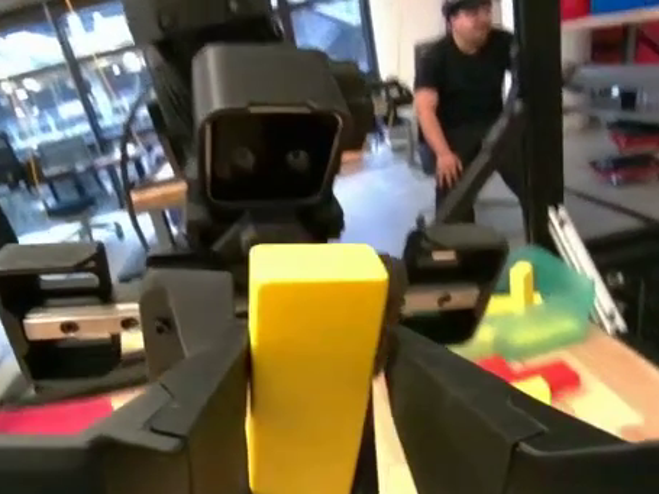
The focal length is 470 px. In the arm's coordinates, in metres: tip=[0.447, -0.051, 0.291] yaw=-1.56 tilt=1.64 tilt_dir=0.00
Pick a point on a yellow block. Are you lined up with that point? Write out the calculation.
Yellow block: at (317, 287)
Spot straight below the gripper: (353, 472)
Error right in the image: about 0.003 m
Error up in the image: about -0.014 m, after correcting for the viewing angle (in raw pixels, the point is above the landing spot)
Image right, in the arm's axes = (cos(yaw), sin(yaw)) = (cos(-1.56), sin(-1.56)) = (0.011, -1.000)
Image up, in the arm's axes = (-sin(yaw), cos(yaw)) = (1.000, 0.011)
Move = error right * image right + error up * image up = 0.003 * (0.011, -1.000) + (-0.014) * (1.000, 0.011) = (-0.014, -0.003) m
Goal = tip + move = (0.447, -0.051) + (-0.014, -0.003) = (0.433, -0.054) m
Length of the move = sqrt((-0.014)^2 + (-0.003)^2) = 0.014 m
Lined up (within 0.02 m)? 0.014 < 0.02, so yes
